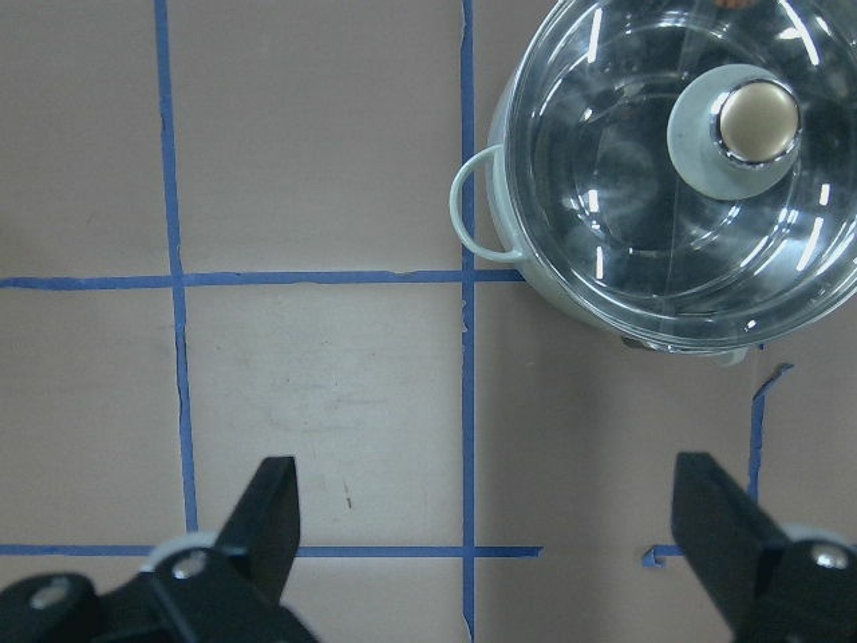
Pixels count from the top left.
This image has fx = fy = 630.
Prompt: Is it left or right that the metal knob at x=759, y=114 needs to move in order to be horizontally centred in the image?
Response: Left.

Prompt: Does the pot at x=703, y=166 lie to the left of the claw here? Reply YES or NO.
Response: NO.

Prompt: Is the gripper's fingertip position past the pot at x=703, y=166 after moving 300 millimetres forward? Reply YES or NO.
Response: YES.

